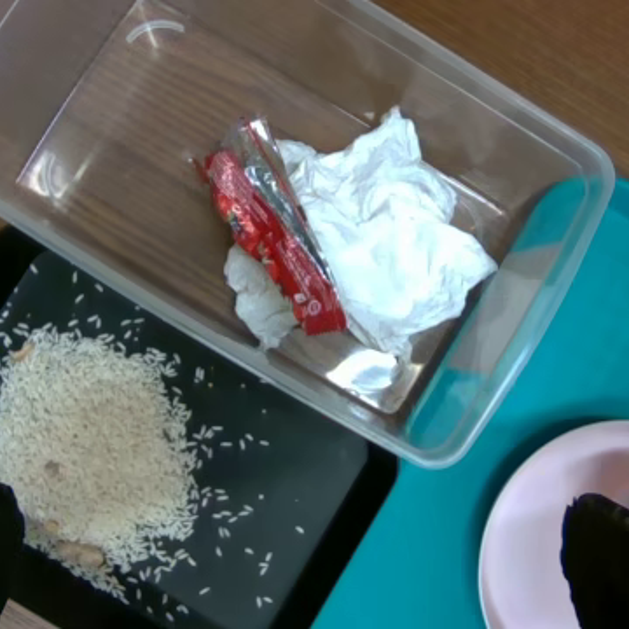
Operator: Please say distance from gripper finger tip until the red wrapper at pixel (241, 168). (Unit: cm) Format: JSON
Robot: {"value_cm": 25.8}
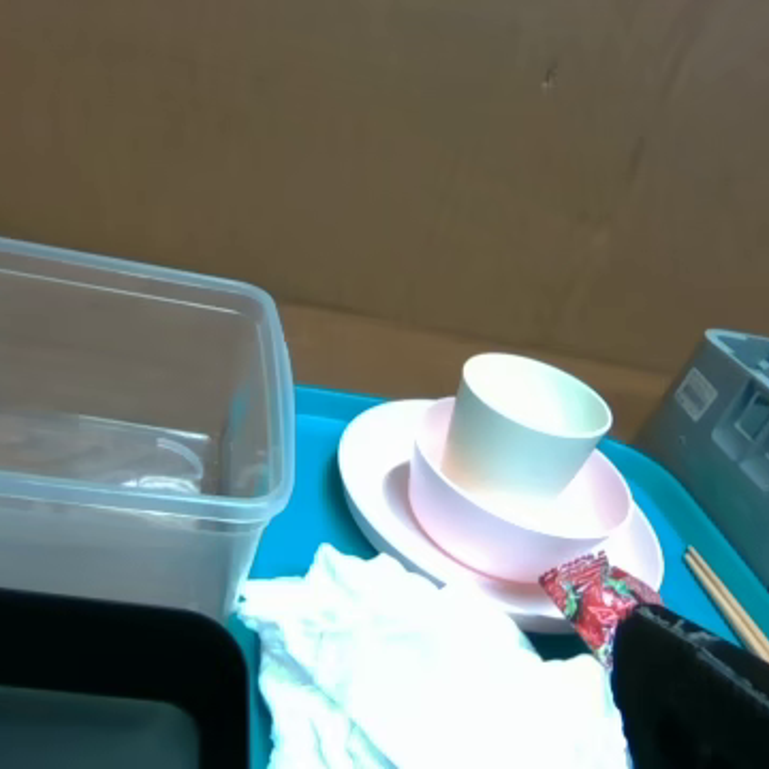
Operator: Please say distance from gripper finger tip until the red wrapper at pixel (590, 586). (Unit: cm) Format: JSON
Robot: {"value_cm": 24.2}
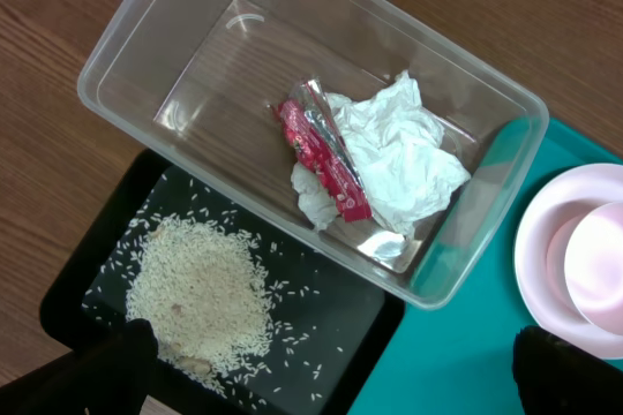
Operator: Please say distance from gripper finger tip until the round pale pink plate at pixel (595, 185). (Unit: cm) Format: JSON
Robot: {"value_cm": 38.4}
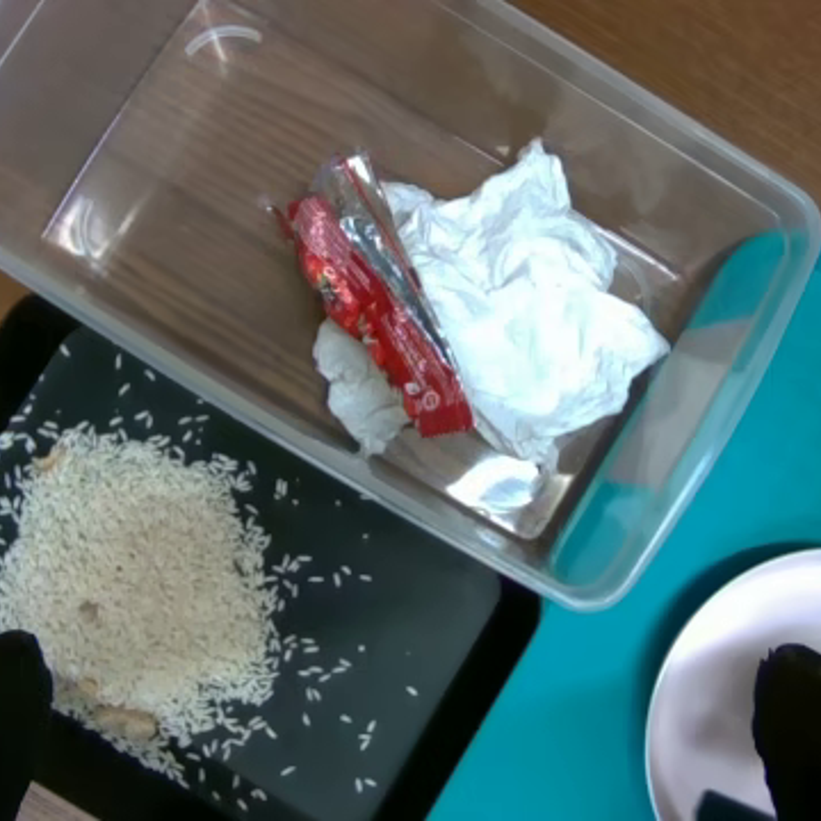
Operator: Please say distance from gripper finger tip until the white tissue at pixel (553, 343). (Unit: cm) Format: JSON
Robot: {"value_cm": 27.0}
